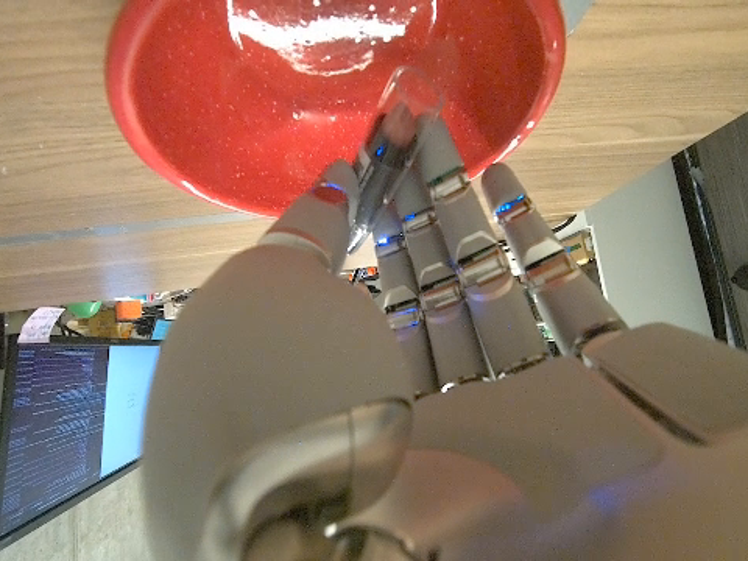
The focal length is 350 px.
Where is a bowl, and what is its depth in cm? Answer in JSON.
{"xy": [270, 125], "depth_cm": 19.0}
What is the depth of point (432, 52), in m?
0.17
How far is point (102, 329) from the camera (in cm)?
117.6
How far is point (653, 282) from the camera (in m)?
1.51
